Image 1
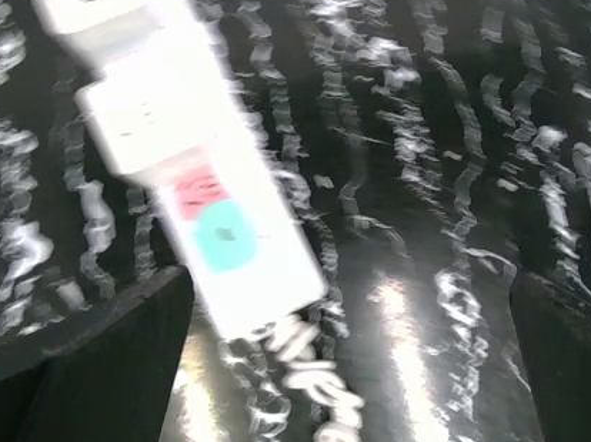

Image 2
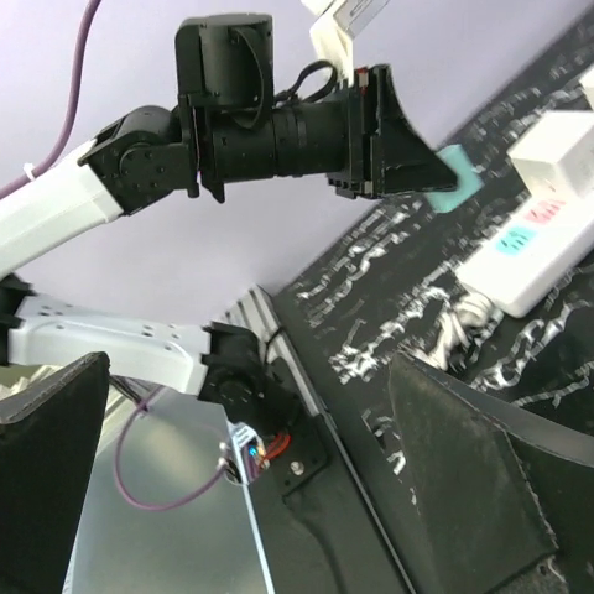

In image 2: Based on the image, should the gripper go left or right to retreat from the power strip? left
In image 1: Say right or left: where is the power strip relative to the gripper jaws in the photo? left
